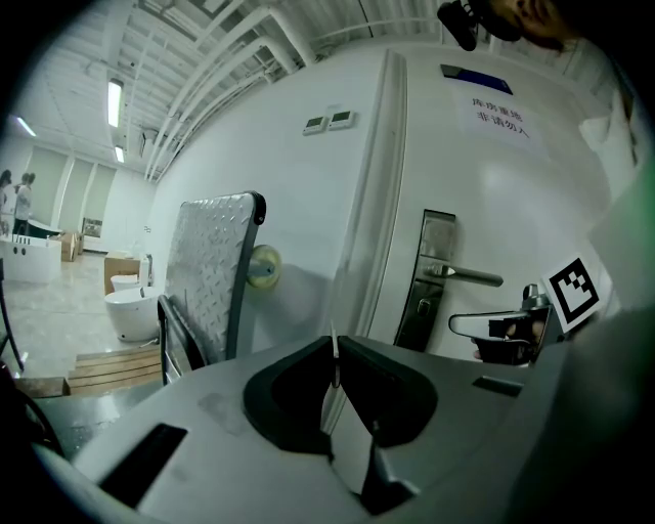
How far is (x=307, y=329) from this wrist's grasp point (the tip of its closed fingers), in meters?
0.335

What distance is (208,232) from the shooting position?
1.165 ft

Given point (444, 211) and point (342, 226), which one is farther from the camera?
point (342, 226)

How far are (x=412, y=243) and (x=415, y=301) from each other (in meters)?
0.120

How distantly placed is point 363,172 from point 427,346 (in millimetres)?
437

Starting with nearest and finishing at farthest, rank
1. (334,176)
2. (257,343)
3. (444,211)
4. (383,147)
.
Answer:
(444,211), (383,147), (334,176), (257,343)

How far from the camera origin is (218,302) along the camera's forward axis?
29.9cm

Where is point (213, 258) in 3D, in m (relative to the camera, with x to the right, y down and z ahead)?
(-0.285, -0.009, 0.325)

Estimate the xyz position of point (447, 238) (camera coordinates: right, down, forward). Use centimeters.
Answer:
(23.6, -4.7, 26.6)

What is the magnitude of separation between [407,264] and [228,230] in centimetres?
39.8

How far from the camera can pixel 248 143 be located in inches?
25.69

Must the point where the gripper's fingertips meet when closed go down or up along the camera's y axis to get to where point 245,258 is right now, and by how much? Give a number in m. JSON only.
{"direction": "up", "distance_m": 0.061}

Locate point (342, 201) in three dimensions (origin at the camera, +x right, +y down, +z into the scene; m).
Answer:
(0.032, -0.164, 0.398)

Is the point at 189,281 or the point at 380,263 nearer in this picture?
the point at 380,263

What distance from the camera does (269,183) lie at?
1.750 feet

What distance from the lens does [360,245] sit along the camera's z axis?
35.6cm

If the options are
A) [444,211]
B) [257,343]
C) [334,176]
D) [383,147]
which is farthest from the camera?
[257,343]

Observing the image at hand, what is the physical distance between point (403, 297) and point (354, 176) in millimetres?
330

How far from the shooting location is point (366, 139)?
365 mm

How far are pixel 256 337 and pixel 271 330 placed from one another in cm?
9.2

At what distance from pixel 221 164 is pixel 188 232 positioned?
63.0 centimetres

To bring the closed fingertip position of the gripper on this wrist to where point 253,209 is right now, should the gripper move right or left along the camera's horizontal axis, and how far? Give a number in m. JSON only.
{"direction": "left", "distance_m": 0.164}

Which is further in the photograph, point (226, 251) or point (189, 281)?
point (189, 281)

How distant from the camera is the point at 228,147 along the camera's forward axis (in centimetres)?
75.3

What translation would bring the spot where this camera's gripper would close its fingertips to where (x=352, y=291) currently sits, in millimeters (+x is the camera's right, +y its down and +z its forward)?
(44, 15, 245)

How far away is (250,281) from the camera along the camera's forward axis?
38.5 cm

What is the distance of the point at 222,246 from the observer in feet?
1.024
